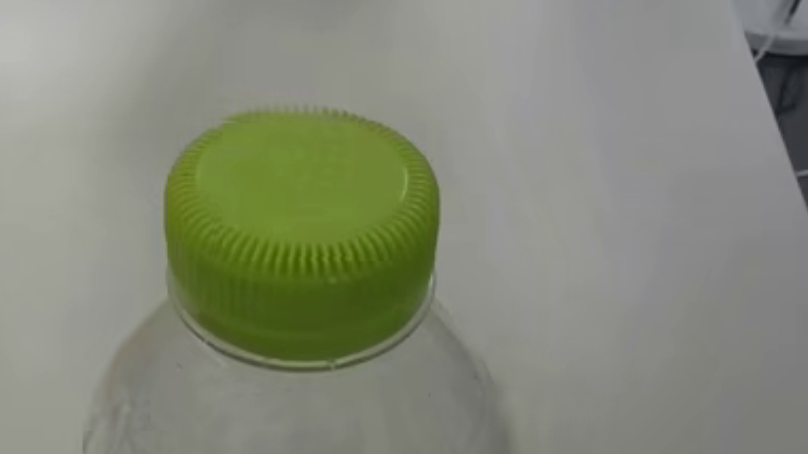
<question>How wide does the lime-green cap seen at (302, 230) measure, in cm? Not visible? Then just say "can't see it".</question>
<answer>2.9</answer>
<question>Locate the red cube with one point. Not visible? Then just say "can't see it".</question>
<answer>can't see it</answer>
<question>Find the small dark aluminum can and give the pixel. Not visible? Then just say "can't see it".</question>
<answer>can't see it</answer>
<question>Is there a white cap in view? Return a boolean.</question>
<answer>false</answer>
